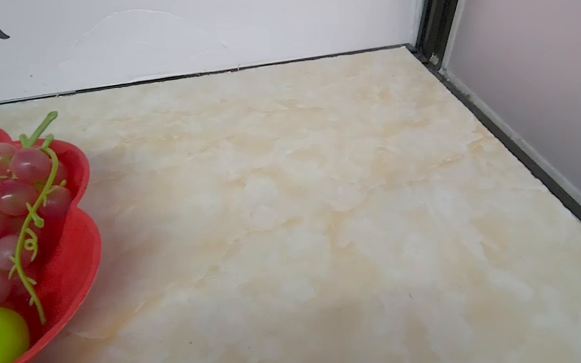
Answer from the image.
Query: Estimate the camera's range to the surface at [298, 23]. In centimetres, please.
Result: The surface at [298, 23] sits about 45.0 centimetres away.
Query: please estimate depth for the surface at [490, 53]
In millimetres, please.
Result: The camera is 392 millimetres from the surface at [490, 53].
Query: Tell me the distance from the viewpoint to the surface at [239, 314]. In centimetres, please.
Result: Close to 20.9 centimetres.
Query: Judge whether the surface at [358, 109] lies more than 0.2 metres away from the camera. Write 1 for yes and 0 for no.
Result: 1
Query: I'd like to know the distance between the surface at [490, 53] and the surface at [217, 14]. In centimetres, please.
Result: Roughly 31.0 centimetres in a straight line.
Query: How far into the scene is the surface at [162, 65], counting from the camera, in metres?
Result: About 0.440 metres from the camera.
